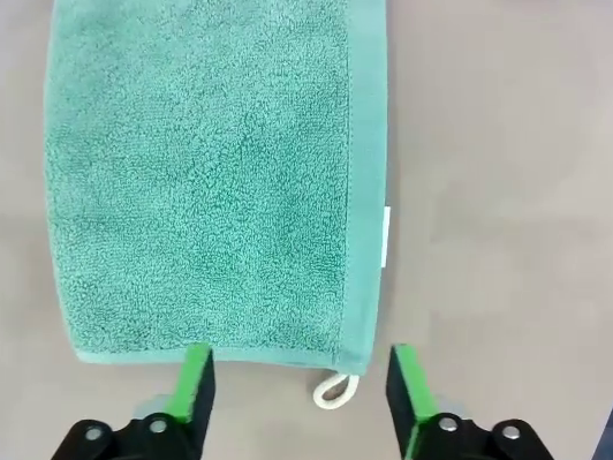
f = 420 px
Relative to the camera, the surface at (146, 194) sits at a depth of 200 mm.
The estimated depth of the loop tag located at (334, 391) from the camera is 218 mm.
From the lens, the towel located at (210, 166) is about 195 mm away.
